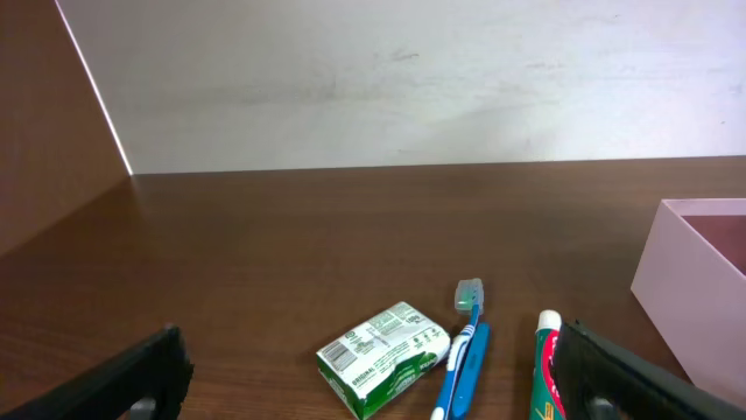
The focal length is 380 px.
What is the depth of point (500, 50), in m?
0.53
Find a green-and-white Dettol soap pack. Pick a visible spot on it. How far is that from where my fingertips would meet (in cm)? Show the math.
Where the fingertips would meet: pixel (370, 344), depth ≈ 9.5 cm
Green-and-white Dettol soap pack: pixel (379, 357), depth ≈ 25.7 cm
Ahead = object depth − fingertip depth = 25.7 − 9.5 = 16.2 cm
Right of the fingertips ≈ 0.4 cm
Down from the fingertips ≈ 6.6 cm
Distance = √(ahead² + right² + down²) = √(16.2² + 0.4² + 6.6²) = 17.5 cm
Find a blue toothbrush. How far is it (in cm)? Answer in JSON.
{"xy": [470, 292], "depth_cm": 33.3}
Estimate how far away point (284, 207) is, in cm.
54.0
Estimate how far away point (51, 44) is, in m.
0.57
